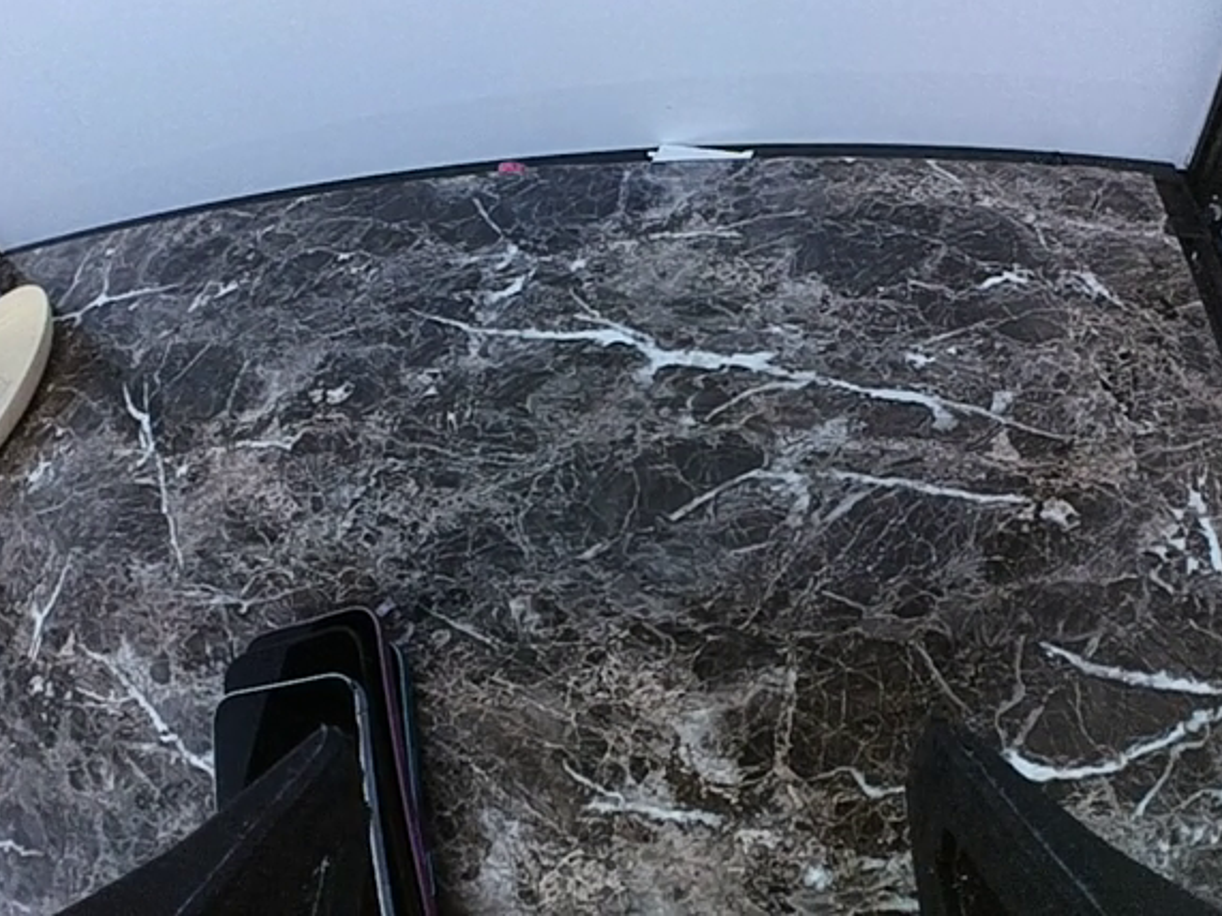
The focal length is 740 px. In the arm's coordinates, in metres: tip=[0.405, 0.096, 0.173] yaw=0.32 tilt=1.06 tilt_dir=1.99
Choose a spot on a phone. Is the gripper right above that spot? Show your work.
Phone: at (264, 722)
Going straight down, the gripper lands at: (724, 817)
Gap right in the image ≈ -0.170 m
Gap up in the image ≈ 0.025 m
Image right, in the arm's axes = (cos(yaw), sin(yaw)) = (cos(0.32), sin(0.32)) = (0.949, 0.315)
Image up, in the arm's axes = (-sin(yaw), cos(yaw)) = (-0.315, 0.949)
Move = gap right · image right + gap up · image up = -0.170 · (0.949, 0.315) + 0.025 · (-0.315, 0.949) = (-0.169, -0.030) m
New position = tip + move = (0.405, 0.096) + (-0.169, -0.030) = (0.236, 0.066) m
Distance to move = √((-0.169)² + (-0.030)²) = 0.172 m
Lined up (within 0.02 m)? 0.172 ≥ 0.02, so no
